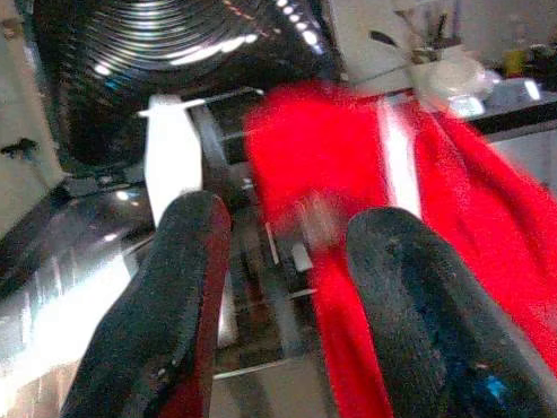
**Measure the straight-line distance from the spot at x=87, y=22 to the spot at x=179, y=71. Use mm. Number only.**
147

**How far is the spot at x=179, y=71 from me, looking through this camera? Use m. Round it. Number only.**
0.66

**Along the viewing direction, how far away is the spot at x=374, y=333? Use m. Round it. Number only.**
0.09

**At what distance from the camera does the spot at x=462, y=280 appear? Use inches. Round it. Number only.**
3

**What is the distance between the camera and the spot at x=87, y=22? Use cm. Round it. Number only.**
63

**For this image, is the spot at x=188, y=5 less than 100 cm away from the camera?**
Yes

